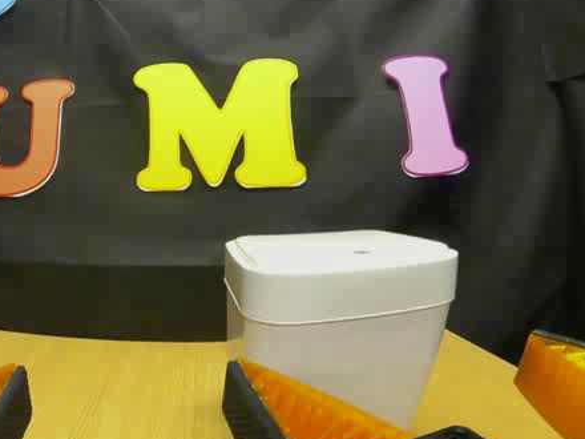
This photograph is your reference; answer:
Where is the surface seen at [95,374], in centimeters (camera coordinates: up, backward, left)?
(-25.7, -51.9, 26.0)

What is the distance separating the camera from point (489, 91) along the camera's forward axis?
35.57 inches

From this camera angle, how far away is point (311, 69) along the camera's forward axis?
0.85 metres

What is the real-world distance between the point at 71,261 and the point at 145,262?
15.2 centimetres

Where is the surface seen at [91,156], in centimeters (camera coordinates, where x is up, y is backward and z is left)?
(14.5, -77.2, 39.8)

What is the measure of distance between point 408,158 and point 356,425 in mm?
821

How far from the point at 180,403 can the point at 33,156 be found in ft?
2.09

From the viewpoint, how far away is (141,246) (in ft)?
2.56

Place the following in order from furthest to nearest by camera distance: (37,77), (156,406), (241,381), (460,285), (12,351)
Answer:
(460,285) → (37,77) → (12,351) → (156,406) → (241,381)

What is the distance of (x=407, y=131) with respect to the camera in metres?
0.88

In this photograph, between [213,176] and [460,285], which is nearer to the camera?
[213,176]

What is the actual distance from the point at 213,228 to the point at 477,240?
618 millimetres

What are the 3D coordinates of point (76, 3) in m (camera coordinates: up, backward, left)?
(0.565, -0.755, 0.448)

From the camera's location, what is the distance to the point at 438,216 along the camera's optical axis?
3.016 ft

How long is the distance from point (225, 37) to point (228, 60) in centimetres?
6.4

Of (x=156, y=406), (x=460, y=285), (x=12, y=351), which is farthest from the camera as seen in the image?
(x=460, y=285)

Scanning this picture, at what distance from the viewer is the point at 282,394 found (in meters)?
0.13

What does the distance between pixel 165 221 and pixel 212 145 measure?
192mm

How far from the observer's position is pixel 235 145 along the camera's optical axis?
0.82 metres

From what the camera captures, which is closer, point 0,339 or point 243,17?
point 0,339

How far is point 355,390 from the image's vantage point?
0.33m

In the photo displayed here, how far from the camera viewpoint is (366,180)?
0.86m

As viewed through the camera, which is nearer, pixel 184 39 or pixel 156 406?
pixel 156 406
